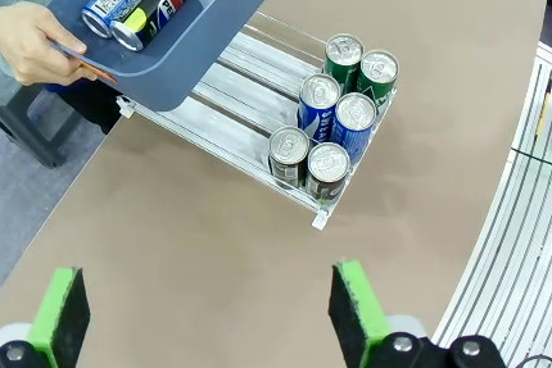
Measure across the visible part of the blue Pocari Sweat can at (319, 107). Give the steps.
Physical span: about 4.6 cm
Edges: (299, 103), (334, 110)
Span in the image = sqrt((334 - 299)^2 + (110 - 103)^2) = 36 px
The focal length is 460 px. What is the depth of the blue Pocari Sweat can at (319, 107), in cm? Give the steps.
Distance = focal length * physical span / span in the image = 460 * 4.6 / 36 = 58.8 cm
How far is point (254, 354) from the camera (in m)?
0.58
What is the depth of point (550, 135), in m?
0.76
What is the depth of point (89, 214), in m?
0.70
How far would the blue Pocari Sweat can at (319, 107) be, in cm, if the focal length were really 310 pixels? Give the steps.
Distance = focal length * physical span / span in the image = 310 * 4.6 / 36 = 39.6 cm
